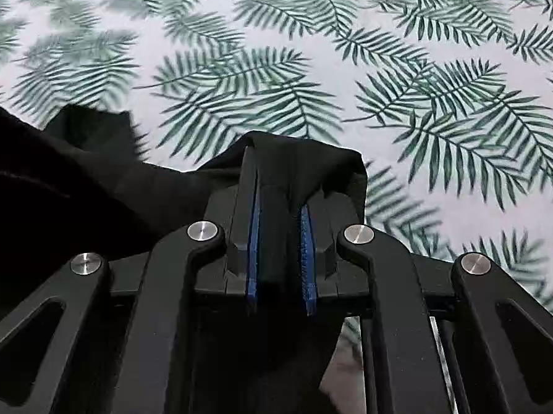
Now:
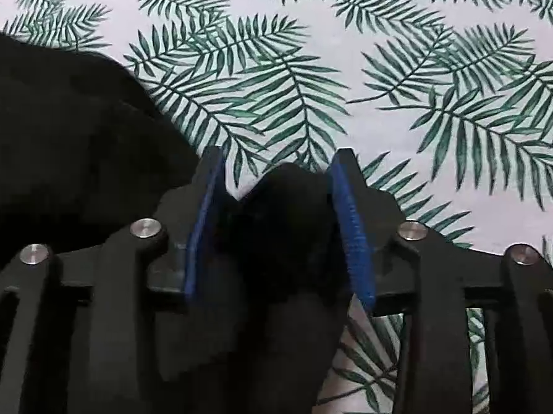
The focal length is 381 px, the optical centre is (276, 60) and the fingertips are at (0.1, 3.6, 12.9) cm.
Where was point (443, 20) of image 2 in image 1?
[427, 56]
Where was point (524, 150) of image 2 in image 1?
[489, 163]
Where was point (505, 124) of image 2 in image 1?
[473, 142]
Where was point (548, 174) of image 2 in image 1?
[509, 182]
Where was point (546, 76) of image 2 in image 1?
[513, 103]
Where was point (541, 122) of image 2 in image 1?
[506, 140]
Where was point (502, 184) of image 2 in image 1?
[468, 189]
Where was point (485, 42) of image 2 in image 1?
[462, 75]
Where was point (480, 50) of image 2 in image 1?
[457, 81]
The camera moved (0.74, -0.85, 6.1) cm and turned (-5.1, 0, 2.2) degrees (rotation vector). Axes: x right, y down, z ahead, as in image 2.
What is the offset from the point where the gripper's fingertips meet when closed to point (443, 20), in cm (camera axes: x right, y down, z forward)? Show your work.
Match in image 1: (427, 56)
Lens distortion: too large to triangulate
Depth ≈ 32.8 cm
Right of the camera ≈ 15.5 cm
Down from the camera ≈ -3.7 cm
From the fingertips = (right, down, depth) - fingertips = (15.5, -3.7, 32.8) - (0.1, 3.6, 12.9) = (15.4, -7.3, 19.9) cm
Would closing now pinch that exact spot? no
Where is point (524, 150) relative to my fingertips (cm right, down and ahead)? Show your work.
Match in image 1: (489, 163)
Lens distortion: too large to triangulate
Depth ≈ 21.5 cm
Right of the camera ≈ 16.9 cm
Down from the camera ≈ 6.2 cm
From the fingertips = (right, down, depth) - fingertips = (16.9, 6.2, 21.5) - (0.1, 3.6, 12.9) = (16.8, 2.6, 8.6) cm
Would closing now pinch that exact spot? no
